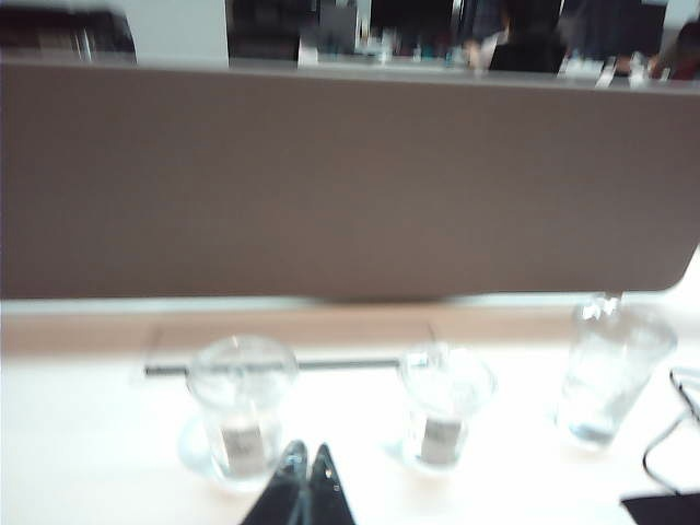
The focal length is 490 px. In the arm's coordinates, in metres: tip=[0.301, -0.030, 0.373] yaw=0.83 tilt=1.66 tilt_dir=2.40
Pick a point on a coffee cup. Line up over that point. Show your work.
Coffee cup: at (443, 410)
Where the gripper would land: below the picture
Error right in the picture ≈ 0.089 m
Error up in the picture ≈ 0.278 m
Picture right, in the arm's axes = (cos(yaw), sin(yaw)) = (cos(0.83), sin(0.83)) = (0.675, 0.738)
Picture up, in the arm's axes = (-sin(yaw), cos(yaw)) = (-0.738, 0.675)
Move = error right × picture right + error up × picture up = 0.089 × (0.675, 0.738) + 0.278 × (-0.738, 0.675) = (-0.145, 0.253) m
Target = tip + move = (0.301, -0.030) + (-0.145, 0.253) = (0.156, 0.223) m
Length of the move = √((-0.145)² + 0.253²) = 0.292 m
Lined up to begin with (within 0.02 m)? 0.292 ≥ 0.02, so no
